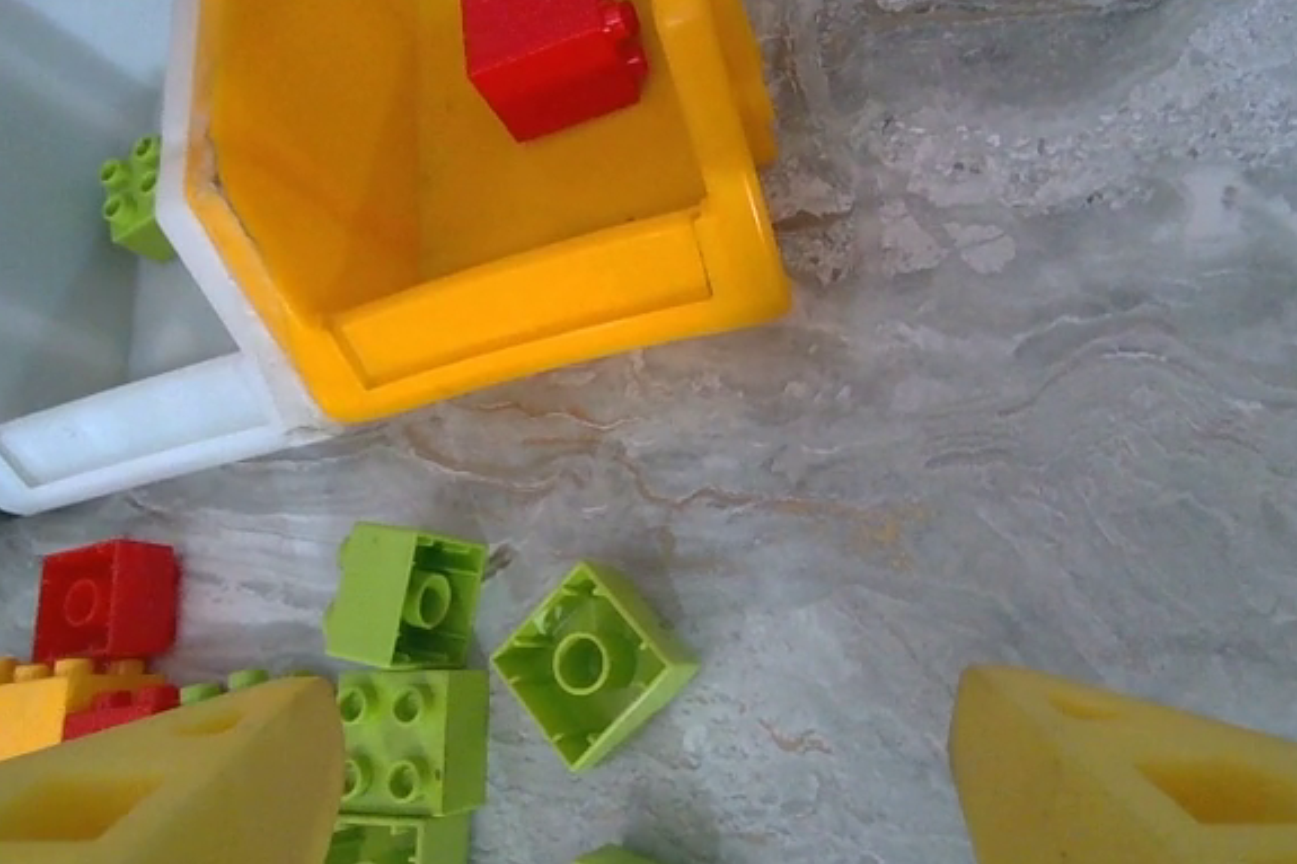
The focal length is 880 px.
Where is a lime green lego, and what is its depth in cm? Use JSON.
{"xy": [592, 664], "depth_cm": 20.1}
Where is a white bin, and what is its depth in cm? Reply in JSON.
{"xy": [80, 371], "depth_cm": 28.4}
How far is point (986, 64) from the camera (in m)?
0.218
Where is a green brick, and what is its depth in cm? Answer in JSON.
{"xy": [416, 725], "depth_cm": 19.9}
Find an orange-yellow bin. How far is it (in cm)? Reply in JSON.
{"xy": [425, 258], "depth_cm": 26.1}
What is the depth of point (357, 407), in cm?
21.7
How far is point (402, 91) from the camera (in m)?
0.276
